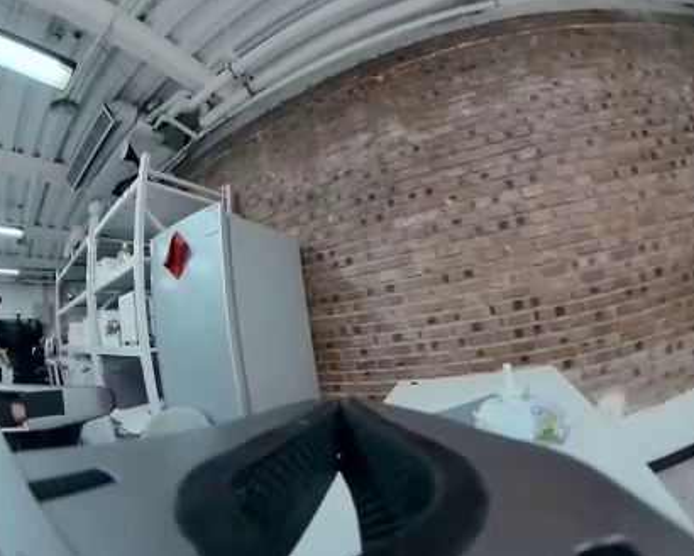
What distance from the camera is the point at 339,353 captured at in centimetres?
133.0

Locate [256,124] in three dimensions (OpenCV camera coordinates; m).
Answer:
(-0.669, -1.138, 1.670)

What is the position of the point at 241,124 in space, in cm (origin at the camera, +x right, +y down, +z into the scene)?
(-82.4, -119.8, 173.6)

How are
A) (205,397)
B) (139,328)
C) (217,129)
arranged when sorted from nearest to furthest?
(205,397)
(139,328)
(217,129)

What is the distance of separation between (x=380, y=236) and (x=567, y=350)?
102.3 centimetres

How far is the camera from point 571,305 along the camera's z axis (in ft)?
2.992

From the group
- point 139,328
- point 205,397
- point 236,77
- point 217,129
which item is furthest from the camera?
point 217,129

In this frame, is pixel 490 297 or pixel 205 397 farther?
pixel 490 297

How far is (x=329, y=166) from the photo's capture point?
1404 millimetres

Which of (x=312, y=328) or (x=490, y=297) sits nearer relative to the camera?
(x=490, y=297)

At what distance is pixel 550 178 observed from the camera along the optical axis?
95.5cm

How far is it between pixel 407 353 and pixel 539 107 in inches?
54.94

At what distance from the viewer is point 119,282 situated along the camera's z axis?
49.53 inches

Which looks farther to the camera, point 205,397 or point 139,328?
point 139,328

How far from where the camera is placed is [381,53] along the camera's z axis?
4.254 ft

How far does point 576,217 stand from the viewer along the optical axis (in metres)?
0.910

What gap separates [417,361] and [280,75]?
179.8cm

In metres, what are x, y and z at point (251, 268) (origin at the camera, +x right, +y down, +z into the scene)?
(-0.380, -0.036, 0.981)

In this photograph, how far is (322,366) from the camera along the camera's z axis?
136.6 cm

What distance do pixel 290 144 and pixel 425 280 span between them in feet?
3.916

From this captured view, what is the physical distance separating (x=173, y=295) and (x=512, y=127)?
1.723 meters

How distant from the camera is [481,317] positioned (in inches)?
42.08

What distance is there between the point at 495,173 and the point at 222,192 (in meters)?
1.651
